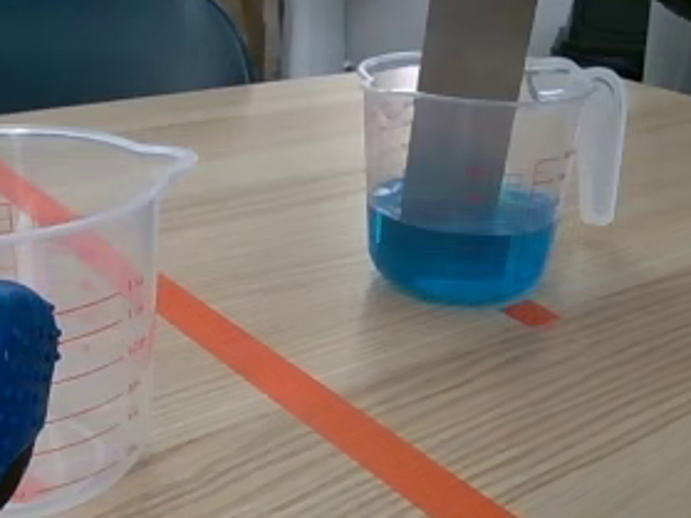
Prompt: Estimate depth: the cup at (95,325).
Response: 238 millimeters

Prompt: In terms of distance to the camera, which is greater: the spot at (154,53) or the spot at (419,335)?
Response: the spot at (154,53)

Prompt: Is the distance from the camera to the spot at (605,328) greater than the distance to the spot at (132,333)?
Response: yes

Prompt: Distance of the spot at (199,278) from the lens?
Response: 411 millimeters

